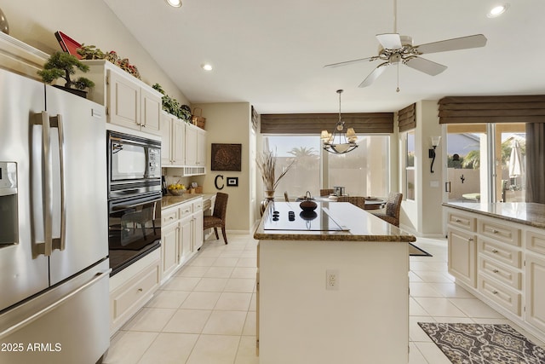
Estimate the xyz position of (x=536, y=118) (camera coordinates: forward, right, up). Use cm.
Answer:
(460, 497, 119)

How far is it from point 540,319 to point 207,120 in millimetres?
5260

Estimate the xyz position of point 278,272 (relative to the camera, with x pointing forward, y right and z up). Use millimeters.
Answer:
(1539, 35, -570)

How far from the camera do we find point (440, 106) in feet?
15.7

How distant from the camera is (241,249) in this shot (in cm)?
413

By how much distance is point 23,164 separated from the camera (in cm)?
113

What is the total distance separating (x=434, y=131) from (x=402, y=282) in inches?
175

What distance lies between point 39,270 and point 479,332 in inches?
120

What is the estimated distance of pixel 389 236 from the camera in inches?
57.7

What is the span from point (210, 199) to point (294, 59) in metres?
2.75

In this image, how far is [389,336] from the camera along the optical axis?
1504mm

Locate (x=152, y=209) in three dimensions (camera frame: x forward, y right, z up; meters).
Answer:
(2.36, -1.17, -0.26)

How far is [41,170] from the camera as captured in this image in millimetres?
1196

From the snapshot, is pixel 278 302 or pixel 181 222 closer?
pixel 278 302

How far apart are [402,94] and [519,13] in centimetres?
202

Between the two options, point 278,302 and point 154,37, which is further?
point 154,37

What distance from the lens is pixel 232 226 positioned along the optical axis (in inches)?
200

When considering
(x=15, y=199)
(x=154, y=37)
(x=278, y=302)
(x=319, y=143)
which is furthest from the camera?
(x=319, y=143)

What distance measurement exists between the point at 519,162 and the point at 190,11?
628cm

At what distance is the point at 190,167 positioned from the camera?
4.22 m

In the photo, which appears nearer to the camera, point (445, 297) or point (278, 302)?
point (278, 302)

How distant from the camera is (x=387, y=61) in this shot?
6.91 feet

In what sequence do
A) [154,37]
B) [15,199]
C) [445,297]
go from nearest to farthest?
[15,199]
[445,297]
[154,37]
